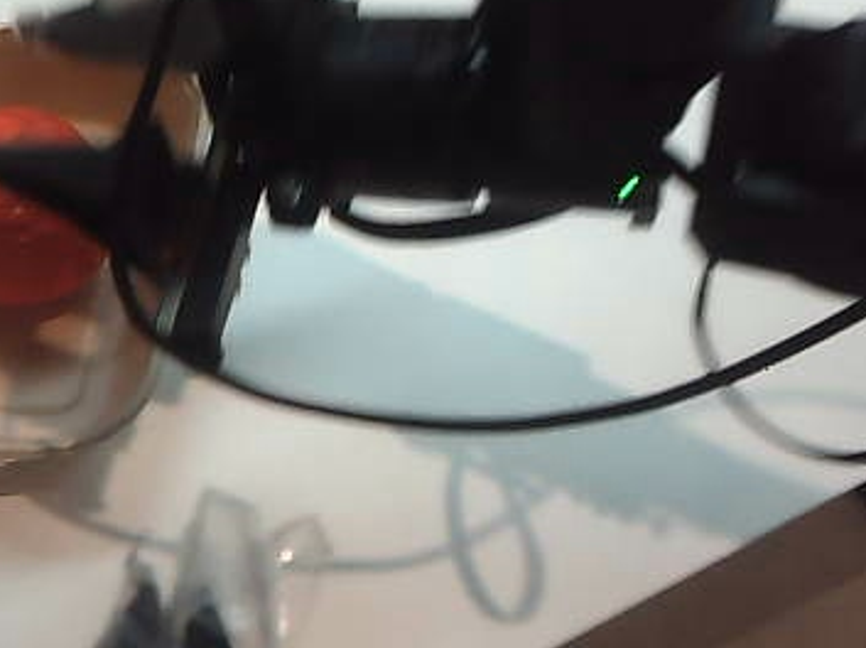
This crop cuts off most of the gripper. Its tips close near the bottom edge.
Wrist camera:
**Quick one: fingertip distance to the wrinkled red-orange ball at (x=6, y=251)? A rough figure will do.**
32 centimetres.

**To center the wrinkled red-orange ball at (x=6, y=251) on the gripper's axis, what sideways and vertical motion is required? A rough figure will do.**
Left: 9 centimetres, down: 14 centimetres.

